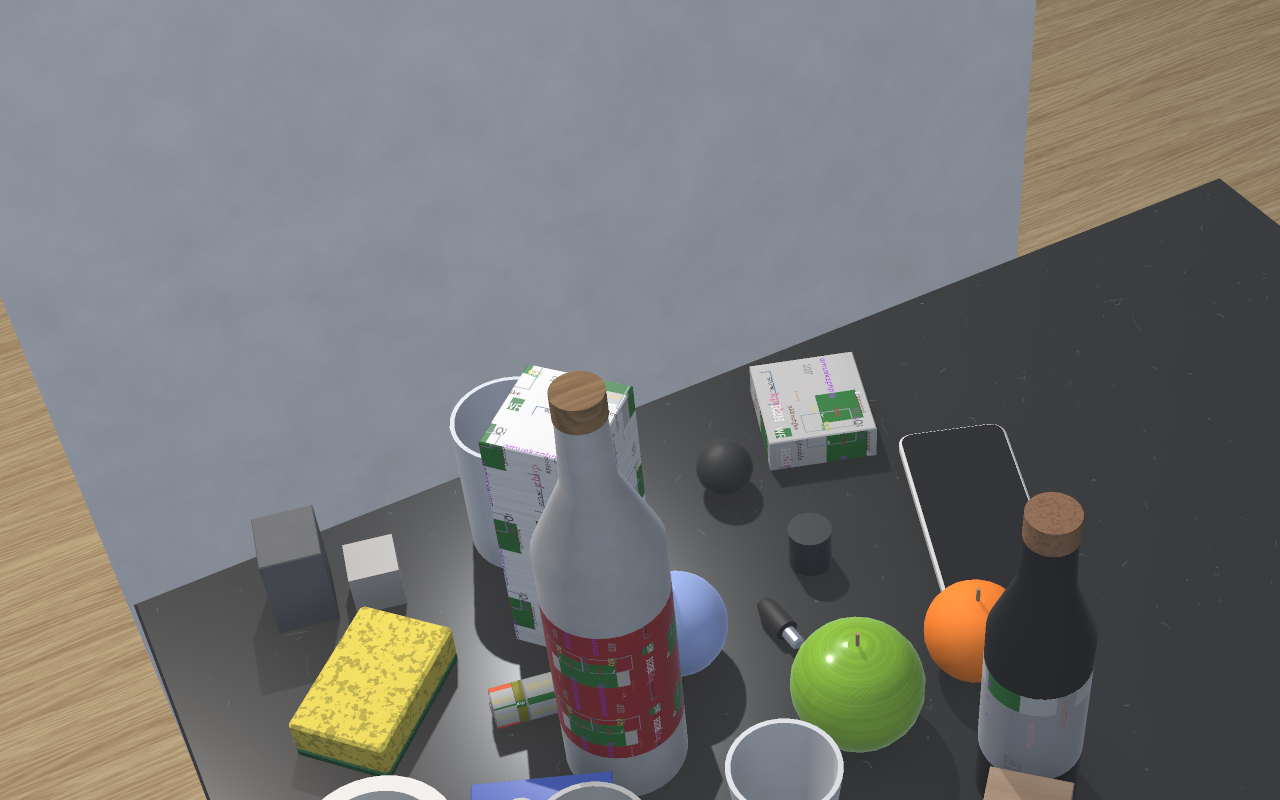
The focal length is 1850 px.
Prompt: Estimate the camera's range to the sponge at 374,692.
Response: 115 cm.

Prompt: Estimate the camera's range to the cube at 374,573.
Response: 122 cm.

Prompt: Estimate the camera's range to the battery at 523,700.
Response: 115 cm.

